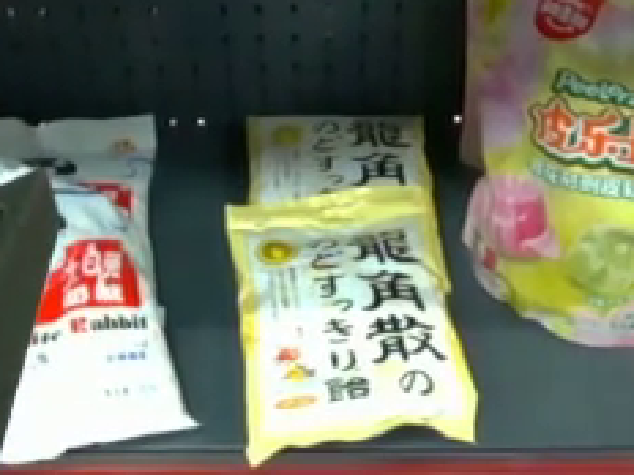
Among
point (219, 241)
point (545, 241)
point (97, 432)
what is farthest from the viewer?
point (219, 241)

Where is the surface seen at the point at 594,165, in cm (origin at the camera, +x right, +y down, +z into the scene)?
(15.0, -3.8, 48.2)

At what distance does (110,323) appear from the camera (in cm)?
49.0

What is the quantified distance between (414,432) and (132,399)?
0.499ft

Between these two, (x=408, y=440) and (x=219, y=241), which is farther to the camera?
(x=219, y=241)

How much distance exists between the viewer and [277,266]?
549 millimetres

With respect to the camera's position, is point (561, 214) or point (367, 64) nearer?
point (561, 214)

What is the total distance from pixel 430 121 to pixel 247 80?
0.14 metres

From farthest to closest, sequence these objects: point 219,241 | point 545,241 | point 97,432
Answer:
point 219,241 > point 545,241 > point 97,432

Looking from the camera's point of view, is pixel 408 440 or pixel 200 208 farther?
pixel 200 208

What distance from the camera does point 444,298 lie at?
1.801ft

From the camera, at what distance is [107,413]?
0.47 meters

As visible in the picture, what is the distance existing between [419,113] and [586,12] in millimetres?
194

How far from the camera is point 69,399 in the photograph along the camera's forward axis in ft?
1.53

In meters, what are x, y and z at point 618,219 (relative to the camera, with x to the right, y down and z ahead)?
(0.165, -0.009, 0.487)

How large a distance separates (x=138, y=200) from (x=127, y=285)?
106 mm

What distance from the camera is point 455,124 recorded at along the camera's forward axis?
67.1cm

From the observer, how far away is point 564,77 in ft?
1.58

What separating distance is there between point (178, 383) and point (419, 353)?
0.449ft

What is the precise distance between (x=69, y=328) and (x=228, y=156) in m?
0.21

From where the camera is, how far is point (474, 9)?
0.57 m

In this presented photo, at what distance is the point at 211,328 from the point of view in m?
0.54

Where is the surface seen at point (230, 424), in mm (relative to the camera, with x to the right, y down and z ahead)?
(-46, 102, 489)
